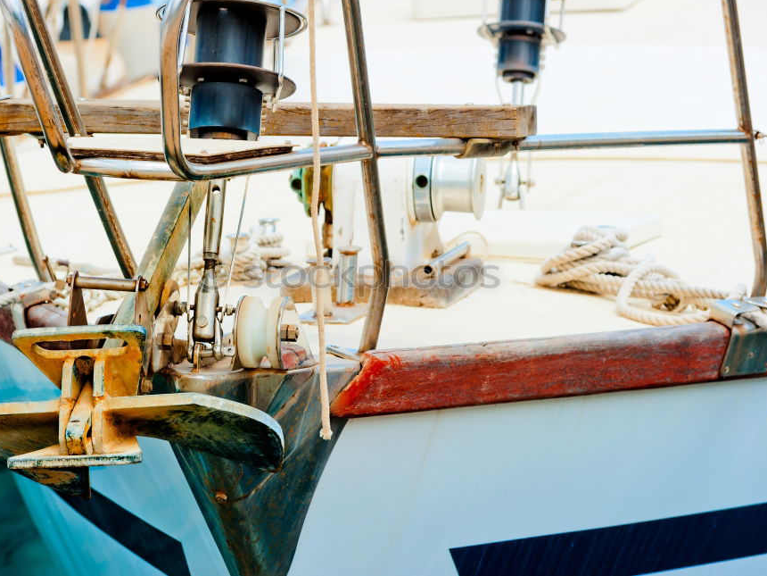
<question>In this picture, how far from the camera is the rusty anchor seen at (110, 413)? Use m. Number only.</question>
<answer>1.51</answer>
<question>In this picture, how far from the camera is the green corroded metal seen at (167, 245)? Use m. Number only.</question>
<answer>1.67</answer>
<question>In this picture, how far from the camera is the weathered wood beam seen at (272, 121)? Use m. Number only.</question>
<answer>1.77</answer>
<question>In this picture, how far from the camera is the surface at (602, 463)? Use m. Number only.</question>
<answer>1.91</answer>
